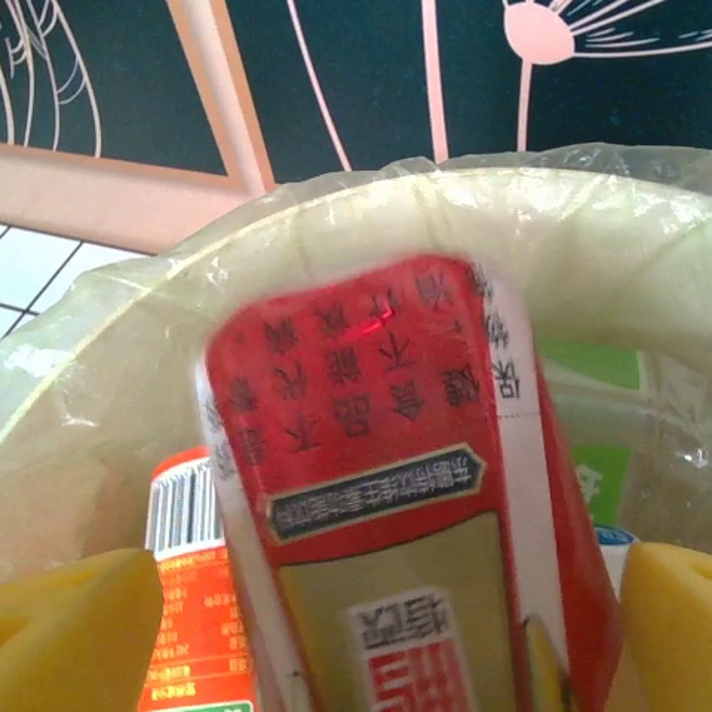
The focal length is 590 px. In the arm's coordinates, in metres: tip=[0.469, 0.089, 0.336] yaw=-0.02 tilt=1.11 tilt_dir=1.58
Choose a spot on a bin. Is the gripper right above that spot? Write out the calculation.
Bin: at (702, 258)
Where the gripper would land: (390, 578)
Gap right in the image ≈ 0.090 m
Gap up in the image ≈ 0.096 m
Image right, in the arm's axes = (cos(yaw), sin(yaw)) = (cos(-0.02), sin(-0.02)) = (1.000, -0.020)
Image up, in the arm's axes = (-sin(yaw), cos(yaw)) = (0.020, 1.000)
Move = gap right · image right + gap up · image up = 0.090 · (1.000, -0.020) + 0.096 · (0.020, 1.000) = (0.092, 0.094) m
Target = tip + move = (0.469, 0.089) + (0.092, 0.094) = (0.561, 0.183) m
Length of the move = √(0.092² + 0.094²) = 0.132 m
Lined up (within 0.02 m)? 0.132 ≥ 0.02, so no
